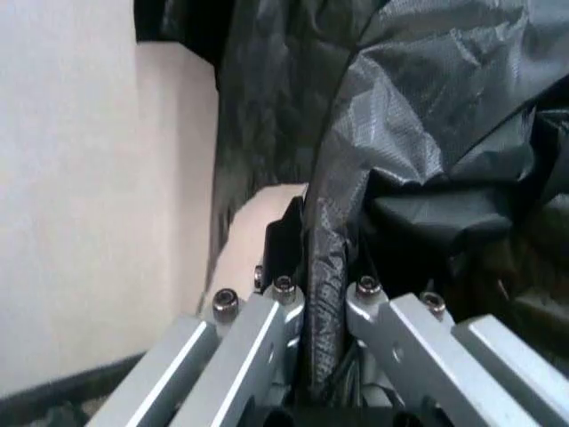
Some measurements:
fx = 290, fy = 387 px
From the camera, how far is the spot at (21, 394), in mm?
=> 362 millimetres
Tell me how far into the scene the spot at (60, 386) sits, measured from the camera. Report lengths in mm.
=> 383 millimetres
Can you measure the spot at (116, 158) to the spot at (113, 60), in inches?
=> 2.8 inches
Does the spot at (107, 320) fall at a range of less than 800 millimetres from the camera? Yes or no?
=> yes
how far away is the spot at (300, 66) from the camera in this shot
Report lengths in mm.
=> 262 millimetres
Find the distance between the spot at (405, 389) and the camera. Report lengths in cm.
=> 7.6 centimetres
